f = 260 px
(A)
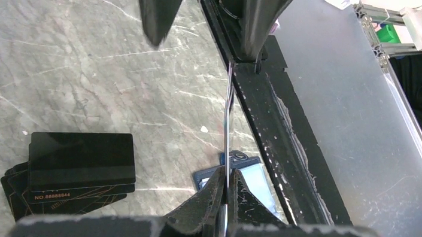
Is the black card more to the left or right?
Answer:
Left
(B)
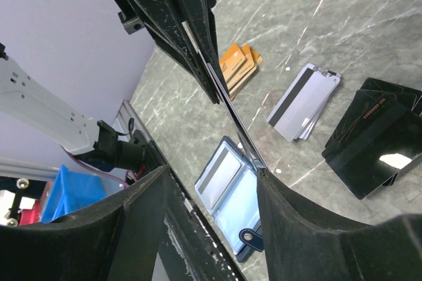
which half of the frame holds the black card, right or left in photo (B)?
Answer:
Right
